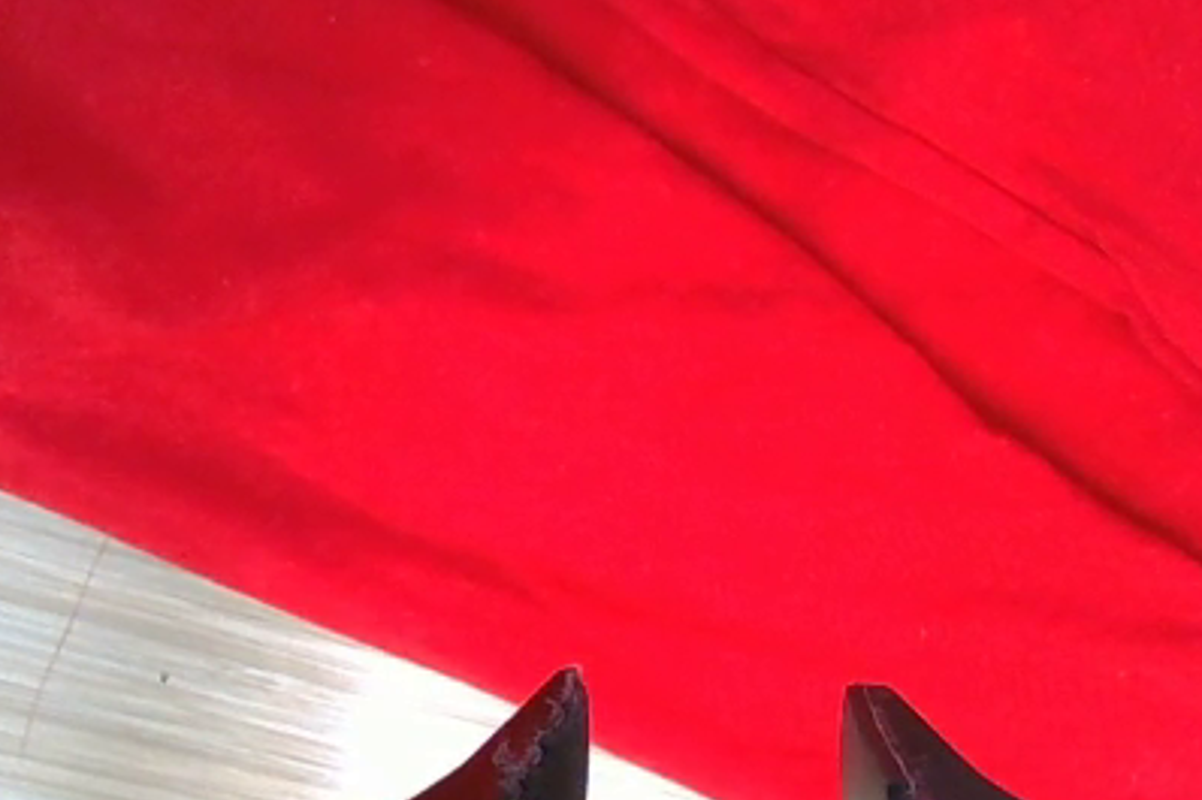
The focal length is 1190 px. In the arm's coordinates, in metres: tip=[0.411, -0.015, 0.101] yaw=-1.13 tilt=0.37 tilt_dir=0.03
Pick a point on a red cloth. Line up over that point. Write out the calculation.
Red cloth: at (1097, 291)
Spot straight below the gripper: (655, 423)
Error right in the picture ≈ 0.082 m
Error up in the picture ≈ 0.023 m
Picture right, in the arm's axes = (cos(yaw), sin(yaw)) = (cos(-1.13), sin(-1.13)) = (0.427, -0.904)
Picture up, in the arm's axes = (-sin(yaw), cos(yaw)) = (0.904, 0.427)
Move = error right · picture right + error up · picture up = 0.082 · (0.427, -0.904) + 0.023 · (0.904, 0.427) = (0.056, -0.064) m
Target = tip + move = (0.411, -0.015) + (0.056, -0.064) = (0.467, -0.079) m
Length of the move = √(0.056² + (-0.064)²) = 0.085 m
Already lined up (within 0.02 m)? 0.085 ≥ 0.02, so no
